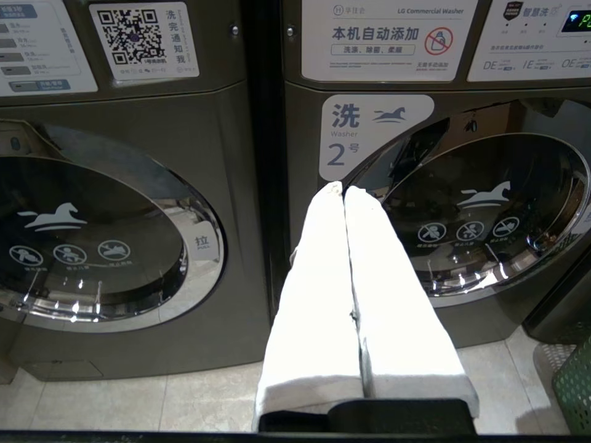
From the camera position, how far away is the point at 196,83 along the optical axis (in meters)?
0.503

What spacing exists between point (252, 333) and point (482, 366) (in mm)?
671

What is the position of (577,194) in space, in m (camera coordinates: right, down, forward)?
(0.510, -0.048, 0.716)

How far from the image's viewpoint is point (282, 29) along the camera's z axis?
1.584 feet

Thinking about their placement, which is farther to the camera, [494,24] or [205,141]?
[205,141]

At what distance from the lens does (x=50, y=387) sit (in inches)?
43.99

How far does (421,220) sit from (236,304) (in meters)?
0.435

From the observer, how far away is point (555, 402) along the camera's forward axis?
3.521 feet

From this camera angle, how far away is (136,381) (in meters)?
1.116

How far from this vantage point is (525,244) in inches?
32.73

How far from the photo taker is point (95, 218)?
67.0 cm

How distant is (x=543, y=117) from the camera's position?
1.874ft

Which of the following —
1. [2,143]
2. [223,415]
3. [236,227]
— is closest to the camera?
[2,143]

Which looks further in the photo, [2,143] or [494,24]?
[2,143]

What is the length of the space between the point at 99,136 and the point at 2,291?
473mm

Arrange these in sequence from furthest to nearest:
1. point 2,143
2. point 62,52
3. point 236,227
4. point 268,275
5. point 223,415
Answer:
point 223,415 → point 268,275 → point 236,227 → point 2,143 → point 62,52

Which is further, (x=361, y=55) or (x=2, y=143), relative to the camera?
(x=2, y=143)

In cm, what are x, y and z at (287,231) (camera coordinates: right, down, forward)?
(-1.6, 1.9, 78.2)

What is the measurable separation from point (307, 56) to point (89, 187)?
0.382m

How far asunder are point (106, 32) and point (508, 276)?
871 millimetres

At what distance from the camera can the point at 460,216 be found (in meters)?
0.735

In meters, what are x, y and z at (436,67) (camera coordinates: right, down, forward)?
(0.173, -0.189, 0.494)

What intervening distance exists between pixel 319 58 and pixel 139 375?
0.977 m
